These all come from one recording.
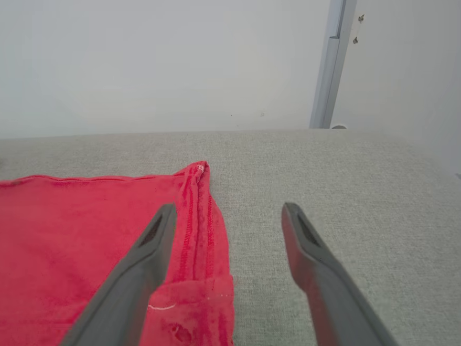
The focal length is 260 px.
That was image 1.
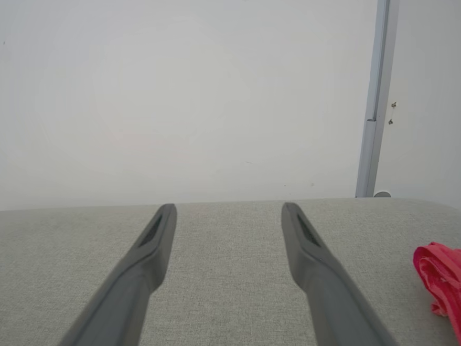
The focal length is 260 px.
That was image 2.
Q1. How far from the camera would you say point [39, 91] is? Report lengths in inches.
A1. 22.5 inches

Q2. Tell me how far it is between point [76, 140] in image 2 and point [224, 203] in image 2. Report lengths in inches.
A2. 15.9 inches

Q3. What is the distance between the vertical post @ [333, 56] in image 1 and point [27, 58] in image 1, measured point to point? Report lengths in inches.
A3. 22.8 inches

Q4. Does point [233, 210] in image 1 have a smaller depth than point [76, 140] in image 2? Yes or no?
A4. yes

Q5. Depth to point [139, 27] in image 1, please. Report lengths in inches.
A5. 17.9 inches

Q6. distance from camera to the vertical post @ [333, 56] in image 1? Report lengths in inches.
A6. 20.4 inches

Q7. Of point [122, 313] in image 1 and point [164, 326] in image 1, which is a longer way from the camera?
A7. point [164, 326] in image 1

